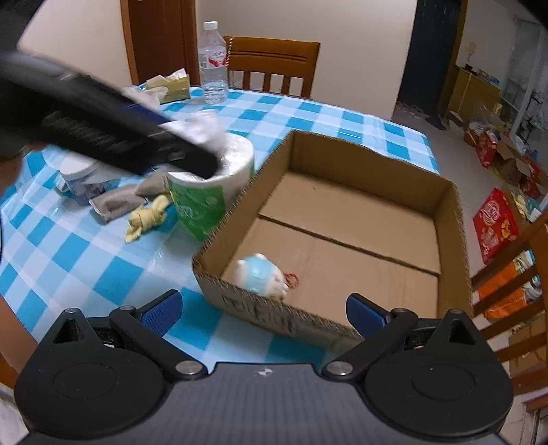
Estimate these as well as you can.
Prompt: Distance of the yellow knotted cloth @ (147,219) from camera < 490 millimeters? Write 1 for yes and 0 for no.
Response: 1

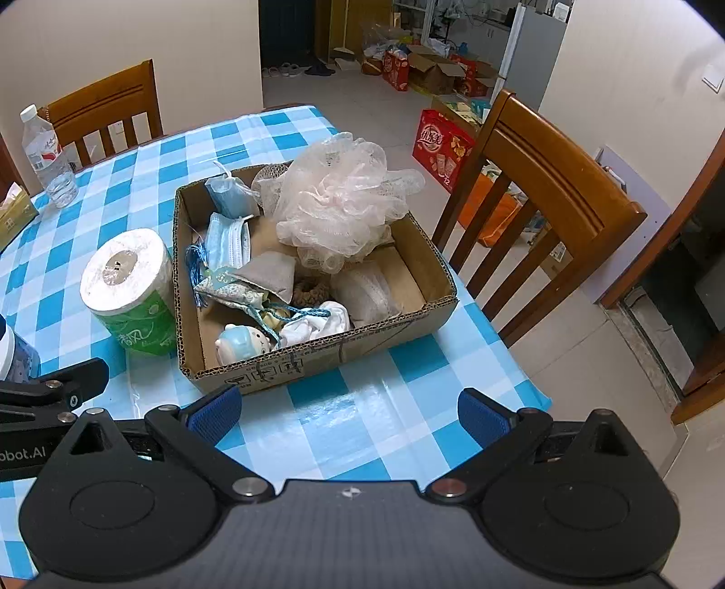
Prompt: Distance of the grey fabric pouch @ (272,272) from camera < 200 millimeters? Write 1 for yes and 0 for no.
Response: 0

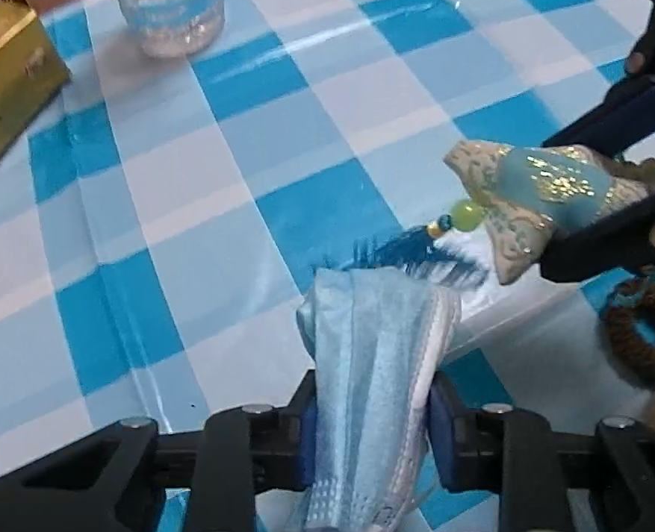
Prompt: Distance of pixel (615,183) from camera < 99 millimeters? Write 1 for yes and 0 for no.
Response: 0

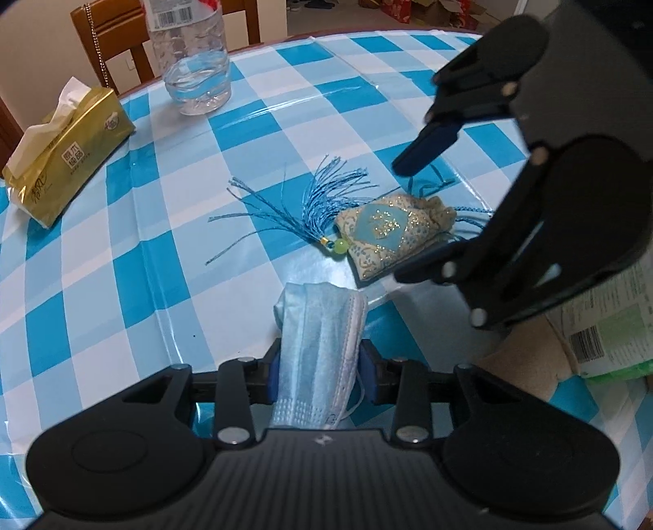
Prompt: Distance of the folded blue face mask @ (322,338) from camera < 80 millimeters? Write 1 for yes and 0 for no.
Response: 0

